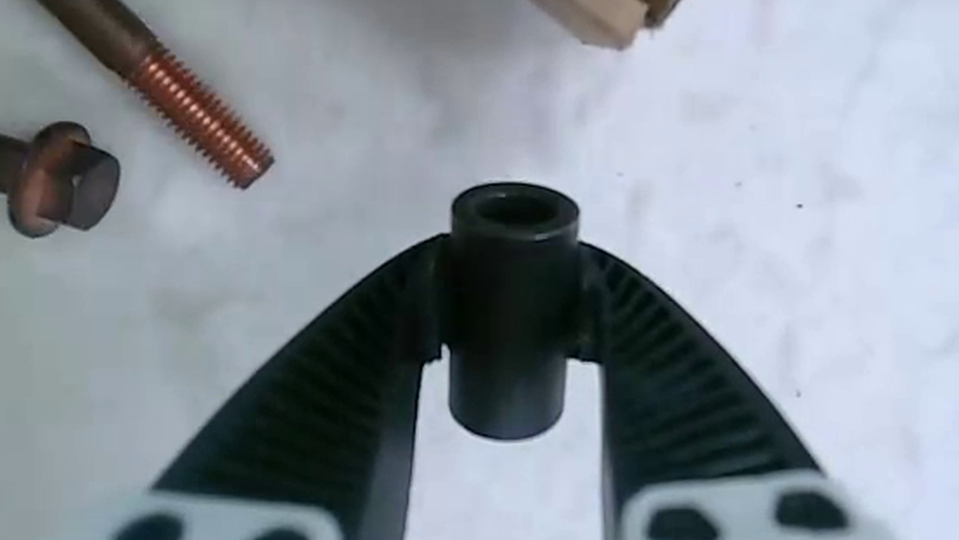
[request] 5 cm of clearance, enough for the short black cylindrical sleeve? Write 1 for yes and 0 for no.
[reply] 1
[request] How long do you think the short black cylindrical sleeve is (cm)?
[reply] 3.9
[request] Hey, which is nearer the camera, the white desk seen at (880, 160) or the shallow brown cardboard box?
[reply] shallow brown cardboard box
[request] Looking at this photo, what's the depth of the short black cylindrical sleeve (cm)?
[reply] 11.3
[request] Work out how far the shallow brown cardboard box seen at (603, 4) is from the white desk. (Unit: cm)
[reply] 8.2
